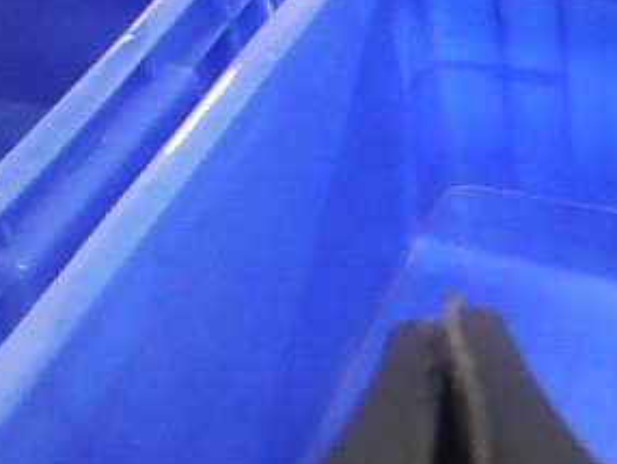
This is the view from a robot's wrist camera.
what depth is the point at (423, 288) at
I need it in millimeters. Number only.
465
dist the point at (216, 219) to the point at (238, 128) in millimeters? Number only.
30
What distance separates the point at (238, 128) from the camera in millimeters? Number only.
342
How far off is the point at (210, 165) from whoever took this picture in millimeters? Number only.
333
Is it the point at (210, 441) or the point at (527, 147) that's farther from the camera?
point at (527, 147)
